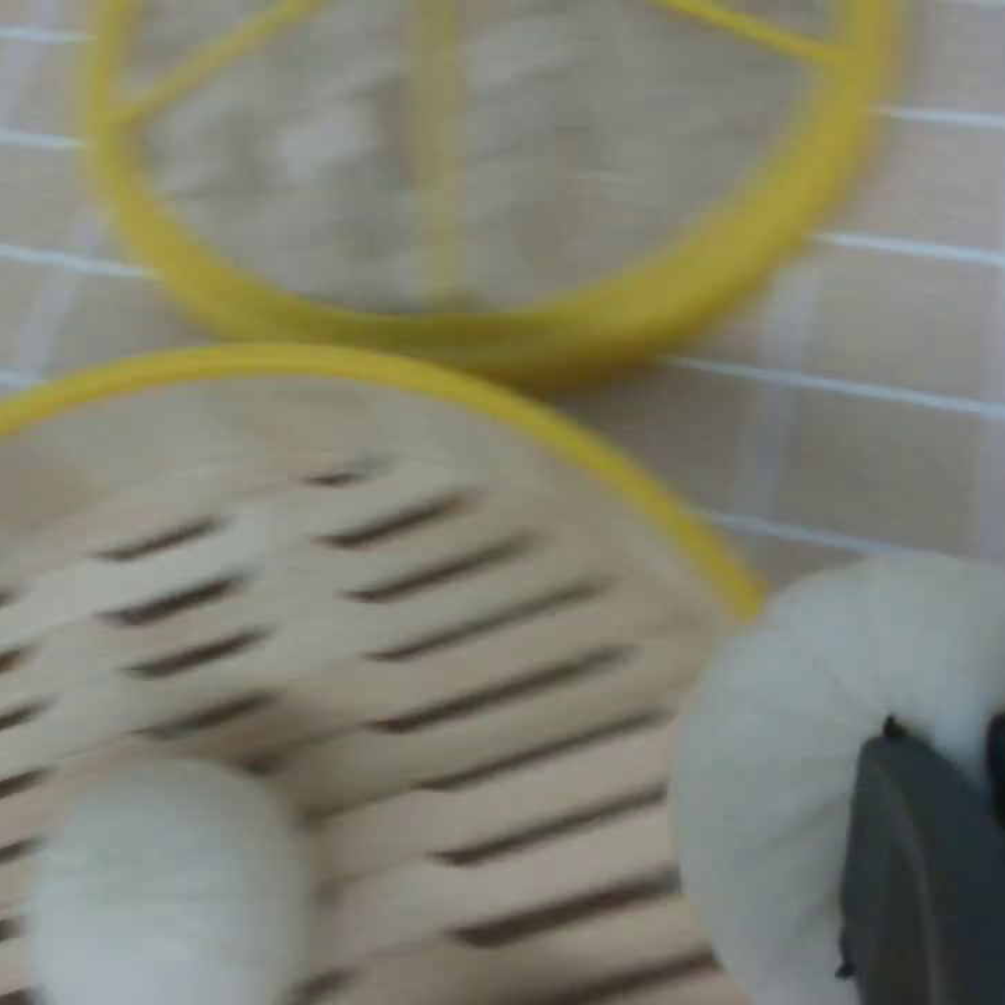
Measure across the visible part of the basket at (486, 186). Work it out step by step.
Actual size ≈ 18.5 cm
Opposite edges: (102, 194), (839, 194)
Size in pixels = 839 − 102 = 737 px
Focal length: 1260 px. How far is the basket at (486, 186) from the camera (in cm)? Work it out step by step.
Depth = focal length × actual size / size in pixels = 1260 × 18.5 / 737 = 31.6 cm
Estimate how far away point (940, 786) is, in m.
0.10
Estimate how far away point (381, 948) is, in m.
0.23
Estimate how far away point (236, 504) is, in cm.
27.0
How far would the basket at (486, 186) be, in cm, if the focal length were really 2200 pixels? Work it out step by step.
Depth = focal length × actual size / size in pixels = 2200 × 18.5 / 737 = 55.2 cm
